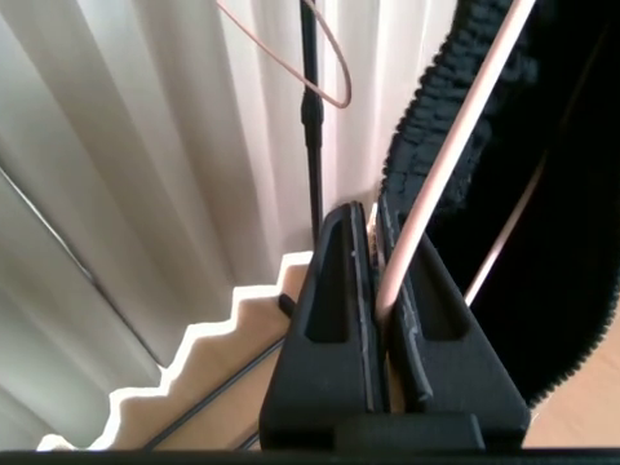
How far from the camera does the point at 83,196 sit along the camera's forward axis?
72.3cm

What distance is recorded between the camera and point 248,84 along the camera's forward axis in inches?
31.10

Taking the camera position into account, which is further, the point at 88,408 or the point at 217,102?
the point at 88,408

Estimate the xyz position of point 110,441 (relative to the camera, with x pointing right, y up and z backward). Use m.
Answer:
(-0.514, -0.540, -1.110)

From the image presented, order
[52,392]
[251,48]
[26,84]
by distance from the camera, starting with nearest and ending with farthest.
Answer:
[26,84]
[251,48]
[52,392]

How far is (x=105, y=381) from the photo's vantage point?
3.475ft

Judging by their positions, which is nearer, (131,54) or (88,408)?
(131,54)

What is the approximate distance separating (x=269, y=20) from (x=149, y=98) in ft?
0.822

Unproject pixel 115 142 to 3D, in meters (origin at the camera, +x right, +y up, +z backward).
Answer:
(-0.315, 0.146, -0.702)

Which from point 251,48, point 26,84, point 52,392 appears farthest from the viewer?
point 52,392

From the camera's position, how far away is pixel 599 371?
1.109 metres

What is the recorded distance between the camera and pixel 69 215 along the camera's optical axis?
2.390 ft

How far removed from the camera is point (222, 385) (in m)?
1.171

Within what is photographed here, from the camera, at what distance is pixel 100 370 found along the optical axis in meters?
1.021

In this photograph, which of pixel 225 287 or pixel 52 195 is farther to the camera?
pixel 225 287

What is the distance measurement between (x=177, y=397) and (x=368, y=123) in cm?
90.7

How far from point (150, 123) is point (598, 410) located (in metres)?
1.249

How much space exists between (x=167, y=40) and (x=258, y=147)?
0.974ft

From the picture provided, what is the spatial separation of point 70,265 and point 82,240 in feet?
0.181

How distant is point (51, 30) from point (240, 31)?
0.918ft

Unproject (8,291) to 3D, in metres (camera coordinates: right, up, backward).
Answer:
(-0.515, -0.101, -0.746)

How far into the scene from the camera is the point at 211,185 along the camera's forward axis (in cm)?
88.5

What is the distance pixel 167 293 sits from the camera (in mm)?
1003
